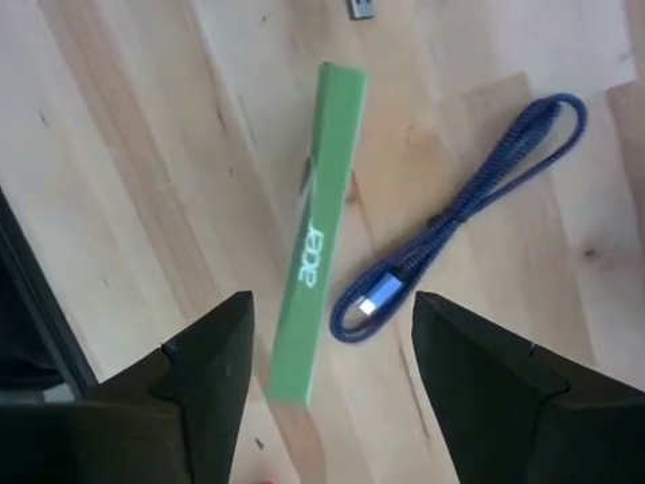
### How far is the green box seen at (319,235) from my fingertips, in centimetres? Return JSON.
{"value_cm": 3.6}

